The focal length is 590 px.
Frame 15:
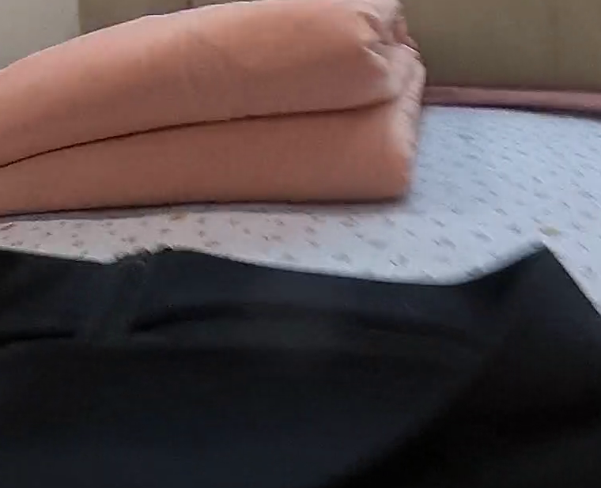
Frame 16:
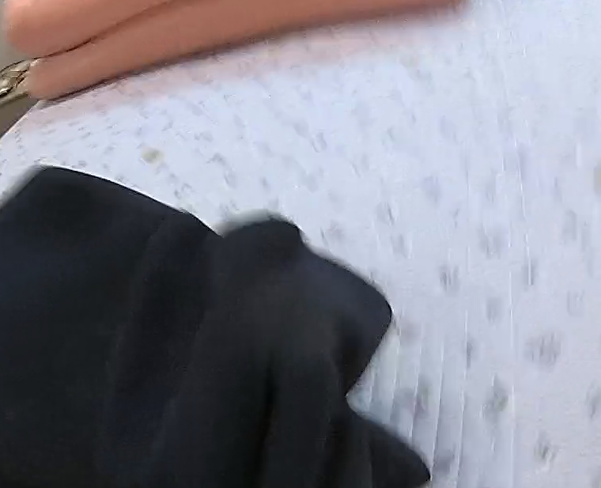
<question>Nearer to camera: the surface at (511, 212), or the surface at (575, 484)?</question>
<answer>the surface at (575, 484)</answer>
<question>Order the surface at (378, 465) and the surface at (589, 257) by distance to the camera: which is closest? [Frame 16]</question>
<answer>the surface at (378, 465)</answer>
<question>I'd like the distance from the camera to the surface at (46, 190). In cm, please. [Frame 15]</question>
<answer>65.9 cm</answer>
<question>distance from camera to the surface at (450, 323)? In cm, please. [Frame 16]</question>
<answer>26.8 cm</answer>
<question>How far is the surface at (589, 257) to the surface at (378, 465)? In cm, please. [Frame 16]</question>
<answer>16.1 cm</answer>
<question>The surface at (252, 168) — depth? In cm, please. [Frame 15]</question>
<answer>60.5 cm</answer>
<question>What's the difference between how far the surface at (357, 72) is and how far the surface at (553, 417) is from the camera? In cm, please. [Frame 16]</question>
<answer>30.7 cm</answer>
